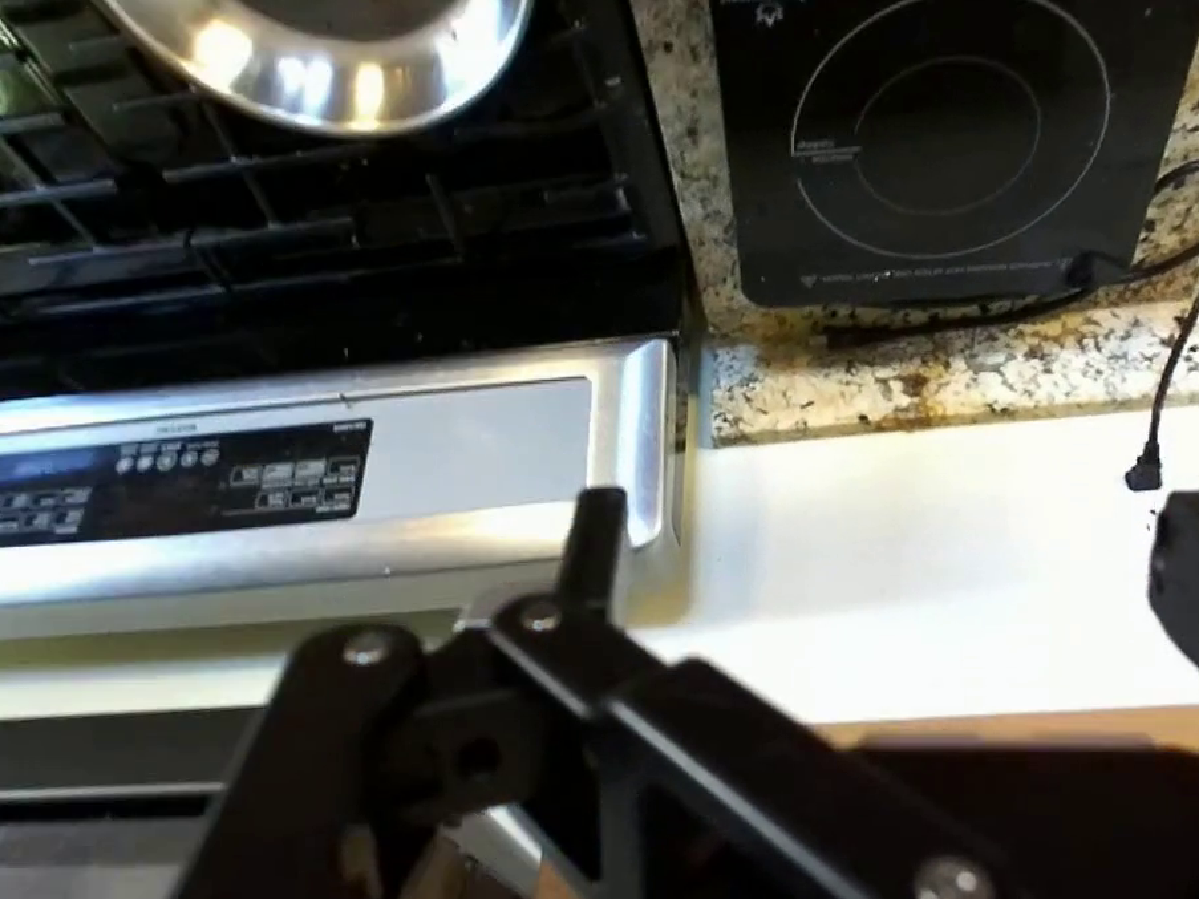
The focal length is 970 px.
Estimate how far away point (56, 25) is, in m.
0.64
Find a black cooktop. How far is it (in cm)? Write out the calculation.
Pixel: (954, 93)
Opposite edges: (728, 135), (1167, 135)
Size in pixels = 1167 - 728 = 439 px
True size: about 28.9 cm
Depth = focal length * true size / size in pixels = 970 * 28.9 / 439 = 63.9 cm
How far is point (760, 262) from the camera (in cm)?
72.4
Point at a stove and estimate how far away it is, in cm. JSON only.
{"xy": [275, 361], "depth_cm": 78.6}
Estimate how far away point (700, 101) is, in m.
0.68
